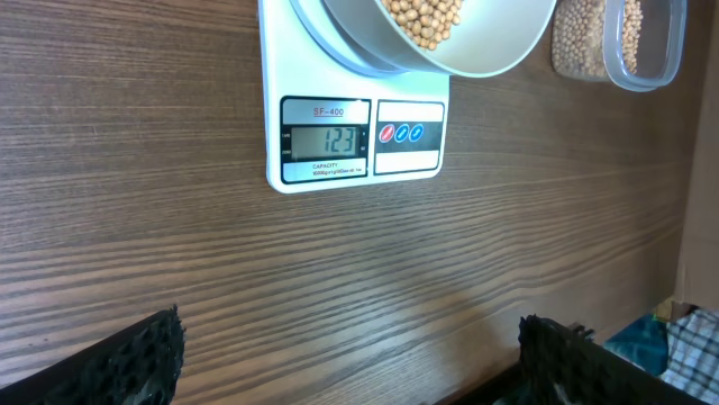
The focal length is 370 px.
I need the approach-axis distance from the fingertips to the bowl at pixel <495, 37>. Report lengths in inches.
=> roughly 7.4 in
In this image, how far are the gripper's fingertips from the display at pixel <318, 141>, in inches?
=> roughly 6.5 in
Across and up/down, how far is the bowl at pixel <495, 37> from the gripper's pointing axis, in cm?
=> right 8.8 cm, up 6.5 cm
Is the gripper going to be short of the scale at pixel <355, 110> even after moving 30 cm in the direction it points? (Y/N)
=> N
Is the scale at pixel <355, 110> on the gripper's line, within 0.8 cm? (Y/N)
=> N
